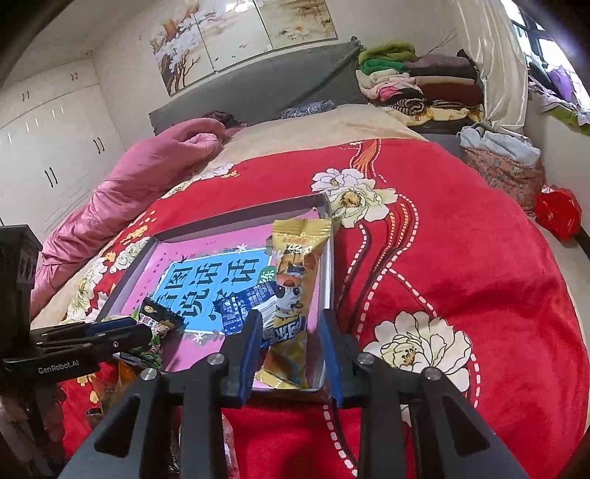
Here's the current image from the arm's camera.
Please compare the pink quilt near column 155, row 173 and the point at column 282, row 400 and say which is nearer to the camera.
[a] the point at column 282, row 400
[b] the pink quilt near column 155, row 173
a
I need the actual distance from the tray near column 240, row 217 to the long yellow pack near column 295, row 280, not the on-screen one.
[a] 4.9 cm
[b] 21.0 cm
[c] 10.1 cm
b
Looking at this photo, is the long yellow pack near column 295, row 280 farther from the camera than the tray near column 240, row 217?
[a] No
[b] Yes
a
